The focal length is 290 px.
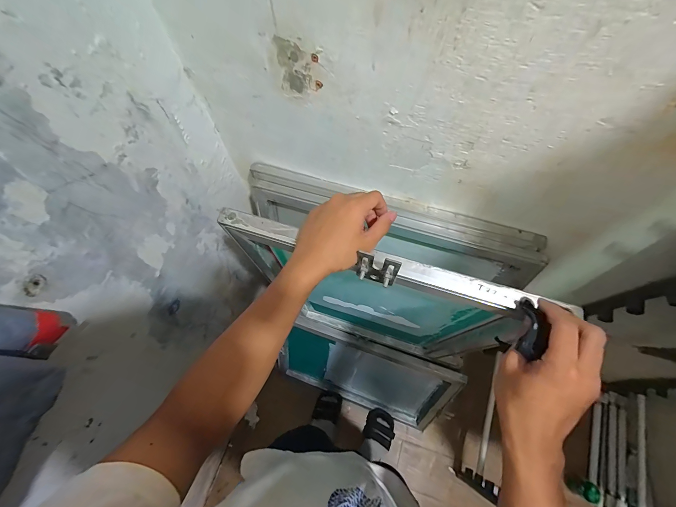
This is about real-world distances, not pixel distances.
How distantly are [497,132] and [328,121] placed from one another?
0.908ft

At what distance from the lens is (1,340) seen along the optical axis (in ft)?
1.094

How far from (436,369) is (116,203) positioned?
94.1 centimetres

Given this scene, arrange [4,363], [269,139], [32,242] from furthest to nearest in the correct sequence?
[269,139] > [32,242] > [4,363]

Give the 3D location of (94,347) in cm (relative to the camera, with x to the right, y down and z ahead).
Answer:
(-41.3, 15.9, 48.8)

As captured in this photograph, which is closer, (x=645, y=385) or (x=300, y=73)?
(x=300, y=73)

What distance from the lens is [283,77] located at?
1.549 feet

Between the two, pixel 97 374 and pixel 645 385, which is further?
pixel 645 385

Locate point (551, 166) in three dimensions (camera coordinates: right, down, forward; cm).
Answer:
(33.4, -13.6, 45.1)

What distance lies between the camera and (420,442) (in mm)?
1213

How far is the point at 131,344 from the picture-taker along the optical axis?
551 millimetres

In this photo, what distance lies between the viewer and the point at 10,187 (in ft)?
1.094

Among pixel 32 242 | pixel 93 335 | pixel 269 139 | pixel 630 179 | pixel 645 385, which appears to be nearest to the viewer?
pixel 32 242

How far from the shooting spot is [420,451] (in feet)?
3.957

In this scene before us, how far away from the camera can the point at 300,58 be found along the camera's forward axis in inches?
16.99

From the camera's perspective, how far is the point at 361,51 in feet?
1.289

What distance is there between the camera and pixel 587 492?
109.9cm

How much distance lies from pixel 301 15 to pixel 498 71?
0.866ft

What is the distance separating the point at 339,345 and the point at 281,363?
39.6 cm

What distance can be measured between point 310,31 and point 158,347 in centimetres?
66.3

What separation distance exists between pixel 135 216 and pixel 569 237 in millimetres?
821

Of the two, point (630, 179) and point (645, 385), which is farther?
point (645, 385)

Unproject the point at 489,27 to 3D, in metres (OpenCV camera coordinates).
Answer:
(0.171, -0.255, 0.325)
